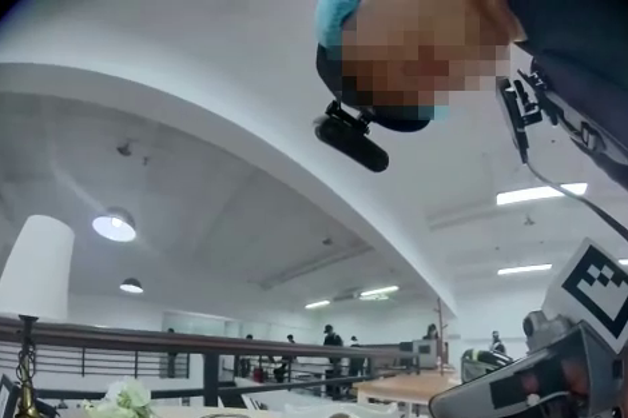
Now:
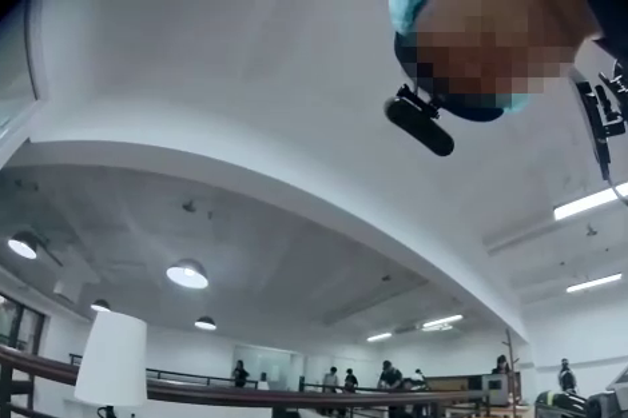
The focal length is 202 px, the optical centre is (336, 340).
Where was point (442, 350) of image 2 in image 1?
[378, 320]
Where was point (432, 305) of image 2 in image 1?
[371, 274]
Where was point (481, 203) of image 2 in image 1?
[430, 181]
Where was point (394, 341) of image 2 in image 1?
[332, 309]
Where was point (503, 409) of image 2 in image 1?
[431, 370]
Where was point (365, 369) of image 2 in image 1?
[302, 336]
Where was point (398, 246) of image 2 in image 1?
[343, 205]
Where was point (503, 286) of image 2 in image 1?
[439, 262]
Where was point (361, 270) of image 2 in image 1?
[303, 232]
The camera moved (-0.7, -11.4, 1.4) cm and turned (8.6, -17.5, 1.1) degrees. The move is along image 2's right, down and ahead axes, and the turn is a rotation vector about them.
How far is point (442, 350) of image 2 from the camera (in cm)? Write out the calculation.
In image 1: (378, 320)
Lens distortion: too large to triangulate
Depth: about 522.3 cm
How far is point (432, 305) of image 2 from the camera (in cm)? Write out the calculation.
In image 1: (371, 274)
Lens distortion: small
Without the rotation = (371, 274) rotated by (-8.6, 17.5, -1.1) degrees = (436, 300)
Disparity in y = 300 - 305 = -5 px, too small to triangulate
Depth: about 498.0 cm
